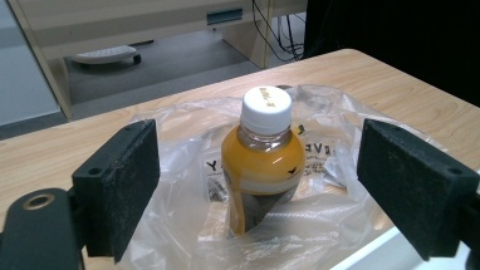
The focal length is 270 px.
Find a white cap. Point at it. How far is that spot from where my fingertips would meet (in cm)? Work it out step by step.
Where the fingertips would meet: at (253, 137), depth ≈ 11.4 cm
White cap: at (265, 113), depth ≈ 15.5 cm
Ahead = object depth − fingertip depth = 15.5 − 11.4 = 4.1 cm
Right of the fingertips ≈ 1.0 cm
Down from the fingertips ≈ -1.1 cm
Distance = √(ahead² + right² + down²) = √(4.1² + 1.0² + (-1.1)²) = 4.4 cm
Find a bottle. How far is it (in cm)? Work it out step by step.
Pixel: (261, 148)
Opposite edges: (254, 88), (270, 210)
Size in the image = √((270 − 254)² + (210 − 88)²) = 123 px
Physical size ≈ 8.2 cm
Depth = focal length × physical size / size in the image = 270 × 8.2 / 123 = 18.0 cm
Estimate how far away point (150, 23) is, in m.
1.323
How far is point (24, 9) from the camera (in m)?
1.066
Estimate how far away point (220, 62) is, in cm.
186.1
